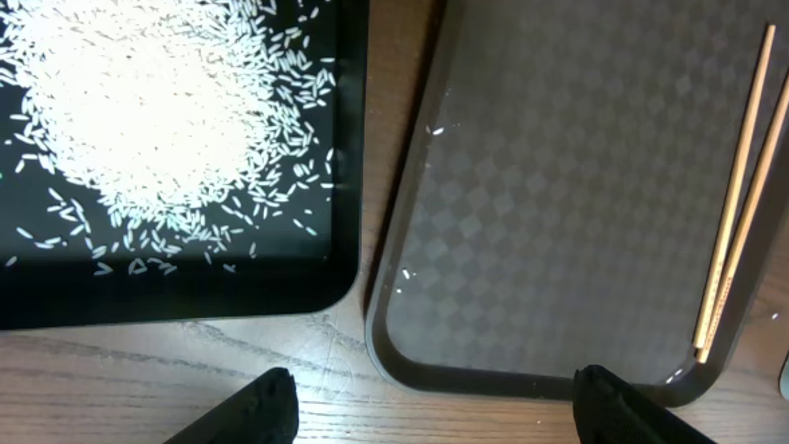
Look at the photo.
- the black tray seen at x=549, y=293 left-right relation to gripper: Right
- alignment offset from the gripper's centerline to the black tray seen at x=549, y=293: 3.2 inches right and 3.7 inches down
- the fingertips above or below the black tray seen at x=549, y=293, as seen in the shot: Below
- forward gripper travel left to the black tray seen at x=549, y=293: 7.1 inches
